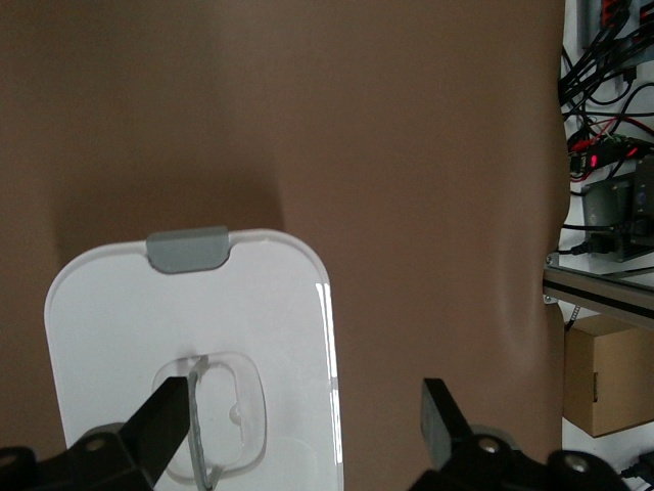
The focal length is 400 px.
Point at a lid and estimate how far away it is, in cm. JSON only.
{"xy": [124, 327], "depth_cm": 32.6}
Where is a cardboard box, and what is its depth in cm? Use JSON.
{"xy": [608, 373], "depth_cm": 61.3}
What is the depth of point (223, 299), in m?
0.34
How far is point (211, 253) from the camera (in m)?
0.33
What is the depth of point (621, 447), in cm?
70.0
